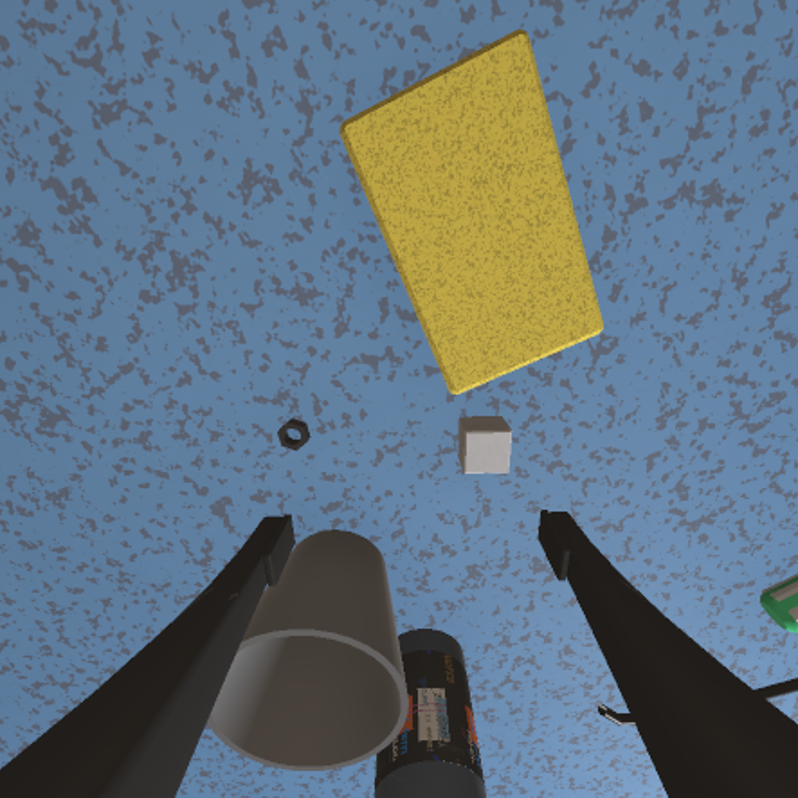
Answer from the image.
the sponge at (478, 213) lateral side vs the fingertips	Right
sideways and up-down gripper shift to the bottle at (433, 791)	Right: 7 millimeters; down: 127 millimeters
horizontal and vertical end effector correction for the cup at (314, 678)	Left: 51 millimeters; down: 111 millimeters
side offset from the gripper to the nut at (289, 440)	Left: 62 millimeters
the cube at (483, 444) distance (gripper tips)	63 millimeters
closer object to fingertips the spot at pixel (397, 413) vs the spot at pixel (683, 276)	The spot at pixel (397, 413)
